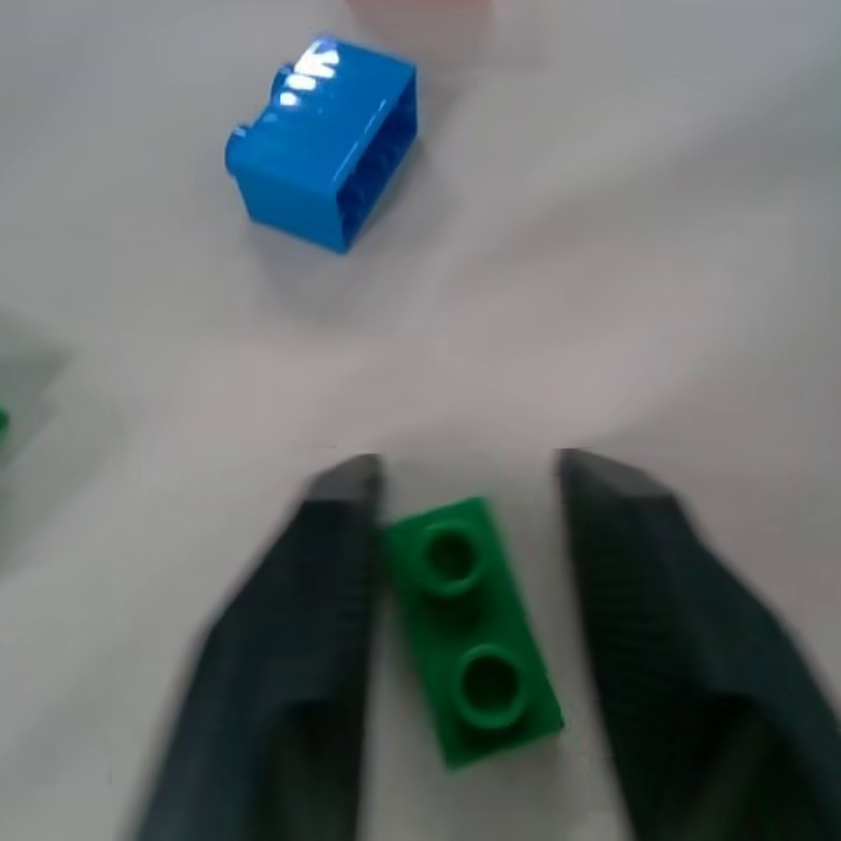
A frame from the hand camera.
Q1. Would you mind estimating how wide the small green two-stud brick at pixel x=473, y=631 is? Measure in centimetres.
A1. 1.6 centimetres

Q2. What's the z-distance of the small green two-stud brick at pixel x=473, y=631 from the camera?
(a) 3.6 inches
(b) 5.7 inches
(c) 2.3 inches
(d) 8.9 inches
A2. a

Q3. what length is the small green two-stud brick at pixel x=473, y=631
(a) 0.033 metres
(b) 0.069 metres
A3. a

